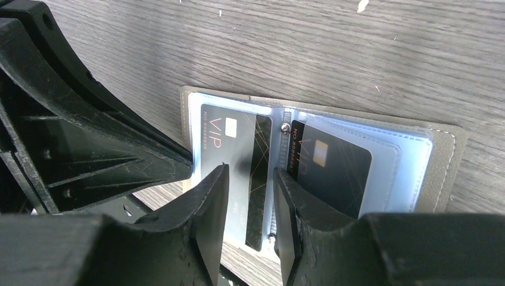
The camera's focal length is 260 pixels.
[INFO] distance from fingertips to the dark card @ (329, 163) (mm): 47
